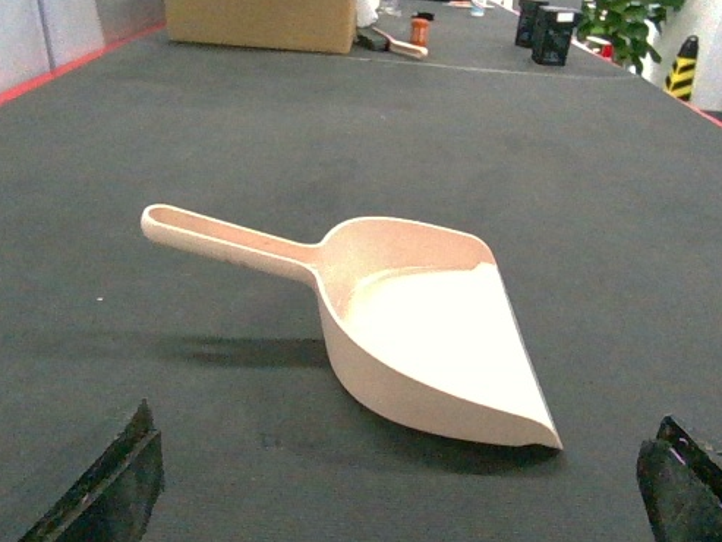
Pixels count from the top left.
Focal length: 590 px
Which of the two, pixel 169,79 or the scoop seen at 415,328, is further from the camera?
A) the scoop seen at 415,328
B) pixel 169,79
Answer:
B) pixel 169,79
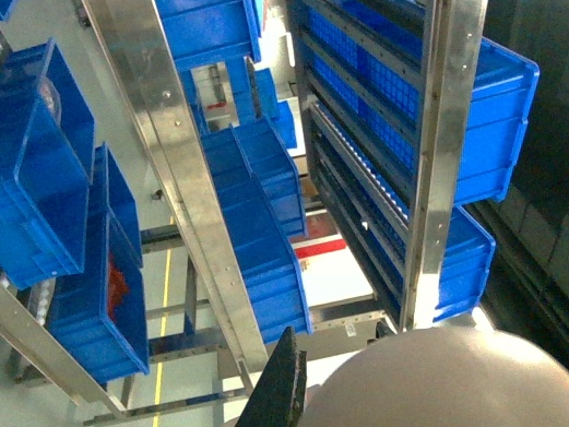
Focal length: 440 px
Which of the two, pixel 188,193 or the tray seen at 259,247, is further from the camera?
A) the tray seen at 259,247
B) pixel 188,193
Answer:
A) the tray seen at 259,247
